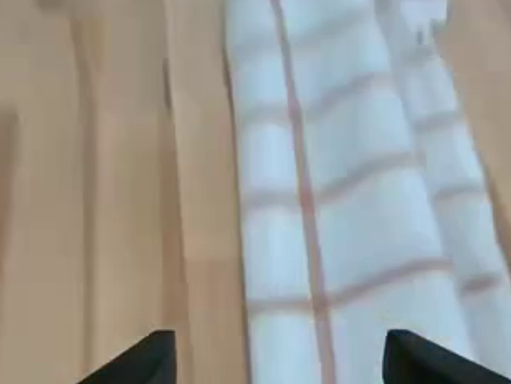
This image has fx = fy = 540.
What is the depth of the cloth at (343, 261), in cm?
27.9
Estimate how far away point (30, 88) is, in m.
0.31
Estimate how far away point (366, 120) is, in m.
0.31
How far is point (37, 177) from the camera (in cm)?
27.7
